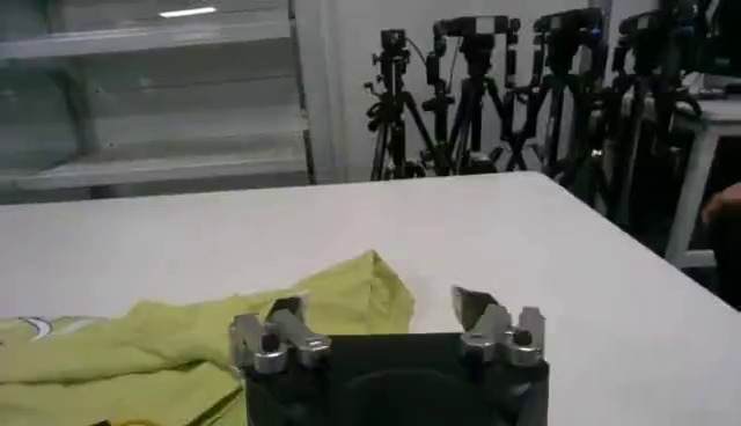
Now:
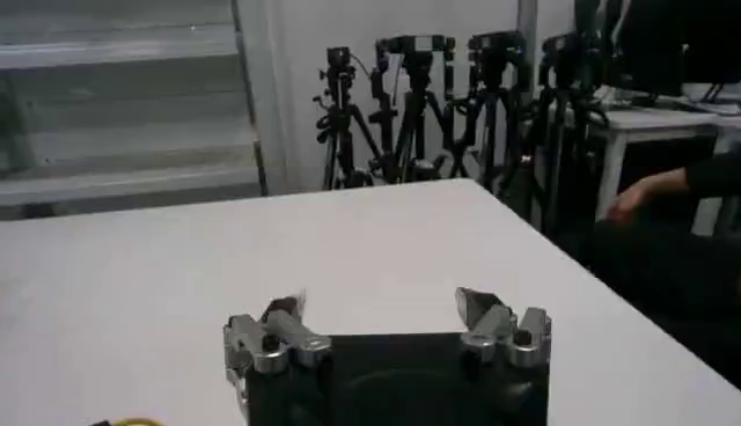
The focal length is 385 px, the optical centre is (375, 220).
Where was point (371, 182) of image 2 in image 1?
[422, 173]
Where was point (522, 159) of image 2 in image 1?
[593, 153]
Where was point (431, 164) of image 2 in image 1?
[487, 157]
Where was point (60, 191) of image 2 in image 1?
[119, 174]
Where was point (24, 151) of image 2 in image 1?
[92, 135]
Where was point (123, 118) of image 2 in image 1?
[179, 104]
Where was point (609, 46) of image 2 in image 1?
[703, 25]
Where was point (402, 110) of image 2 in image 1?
[458, 98]
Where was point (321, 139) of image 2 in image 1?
[371, 127]
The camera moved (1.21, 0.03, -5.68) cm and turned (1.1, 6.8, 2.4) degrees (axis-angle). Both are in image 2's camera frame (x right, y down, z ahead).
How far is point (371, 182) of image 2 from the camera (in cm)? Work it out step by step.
Match in image 1: (422, 173)
Lens distortion: small
With the camera's turn undone = (422, 173) rotated by (-1.1, -6.8, -2.4) degrees = (374, 180)
Shift in x = 374 - 371 = 3 px, too small to triangulate
Estimated depth ≈ 131.5 cm
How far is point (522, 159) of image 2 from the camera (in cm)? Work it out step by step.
Match in image 1: (593, 153)
Lens distortion: small
With the camera's turn undone = (593, 153) rotated by (-1.1, -6.8, -2.4) degrees = (533, 157)
Shift in x = 533 - 522 = 11 px
Pixels from centre = 533 - 375 = 158 px
Depth = (focal length × move right - pixels from centre × move ahead) / shift = (385 × 1.21 - 158 × (-5.68)) / 11 = (465.85 - (-897.44)) / 11 = 1363.29 / 11 = 123.9 cm
